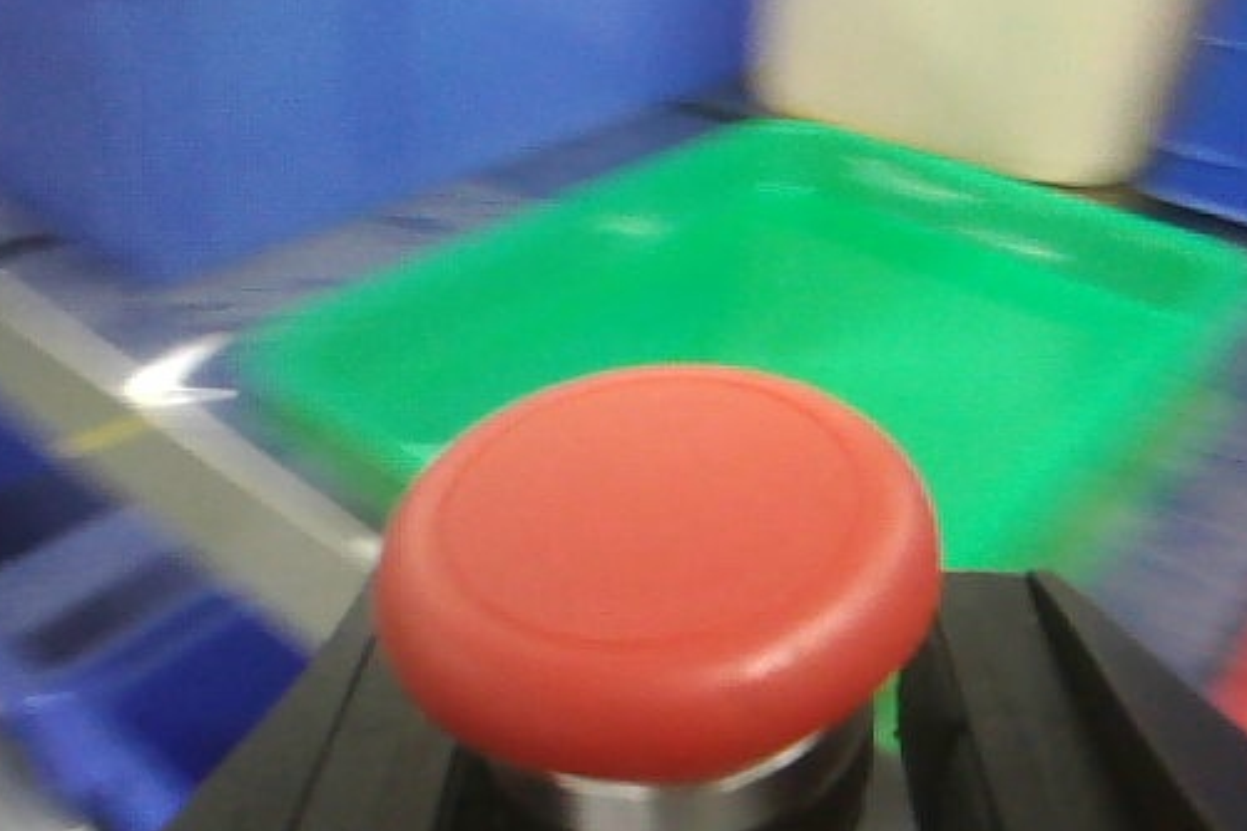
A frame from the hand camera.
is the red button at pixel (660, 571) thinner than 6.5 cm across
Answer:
yes
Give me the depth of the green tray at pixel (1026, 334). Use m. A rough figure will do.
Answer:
0.51 m
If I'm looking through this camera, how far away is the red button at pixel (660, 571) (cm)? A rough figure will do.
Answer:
8 cm
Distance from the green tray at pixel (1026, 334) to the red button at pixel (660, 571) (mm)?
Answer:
444 mm
